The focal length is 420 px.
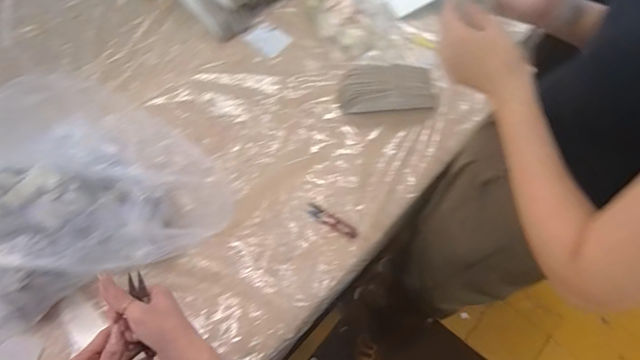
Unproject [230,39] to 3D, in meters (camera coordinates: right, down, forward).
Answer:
(-0.195, -0.303, 0.899)

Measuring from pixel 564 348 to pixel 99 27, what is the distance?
158.8 centimetres

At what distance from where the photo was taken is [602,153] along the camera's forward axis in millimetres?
374

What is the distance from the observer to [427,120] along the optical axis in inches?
32.93

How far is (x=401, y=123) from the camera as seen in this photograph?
2.711 ft

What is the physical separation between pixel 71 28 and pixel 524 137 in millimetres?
922

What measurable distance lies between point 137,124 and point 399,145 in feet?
1.525

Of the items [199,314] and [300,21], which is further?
[300,21]

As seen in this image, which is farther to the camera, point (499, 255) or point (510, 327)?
point (510, 327)

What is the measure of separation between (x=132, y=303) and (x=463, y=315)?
1.189m

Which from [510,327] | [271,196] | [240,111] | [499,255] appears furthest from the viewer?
[510,327]

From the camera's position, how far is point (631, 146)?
1.140 feet

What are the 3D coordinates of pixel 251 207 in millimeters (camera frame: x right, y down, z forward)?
(-121, 48, 730)

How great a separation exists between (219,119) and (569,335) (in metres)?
1.284

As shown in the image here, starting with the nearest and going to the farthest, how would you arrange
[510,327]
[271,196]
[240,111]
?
[271,196] < [240,111] < [510,327]

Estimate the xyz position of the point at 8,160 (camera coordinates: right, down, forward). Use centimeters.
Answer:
(-47.6, -2.9, 62.6)

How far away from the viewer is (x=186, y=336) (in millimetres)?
411

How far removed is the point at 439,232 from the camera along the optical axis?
27.48 inches

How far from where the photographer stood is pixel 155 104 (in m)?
0.818

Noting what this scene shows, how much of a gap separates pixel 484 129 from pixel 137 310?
0.519 metres

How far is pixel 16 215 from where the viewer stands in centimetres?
61.4

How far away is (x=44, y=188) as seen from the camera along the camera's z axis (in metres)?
0.609
